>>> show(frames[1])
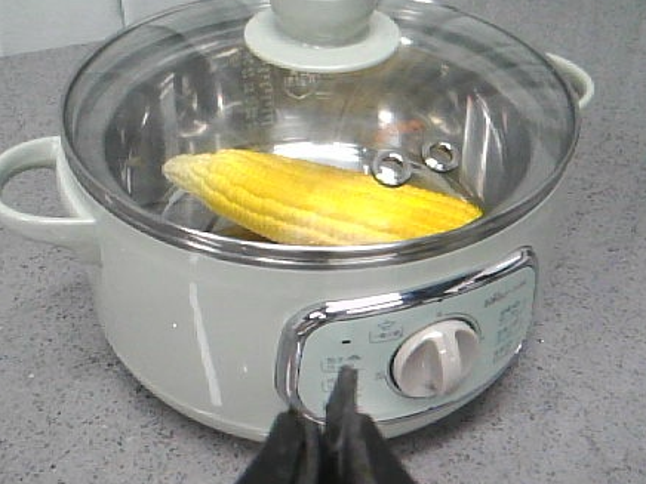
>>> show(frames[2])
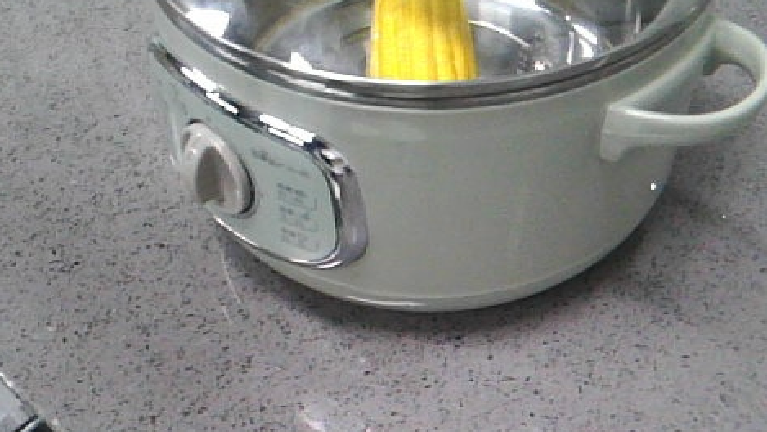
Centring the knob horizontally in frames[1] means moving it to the left.
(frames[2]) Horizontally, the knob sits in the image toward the left.
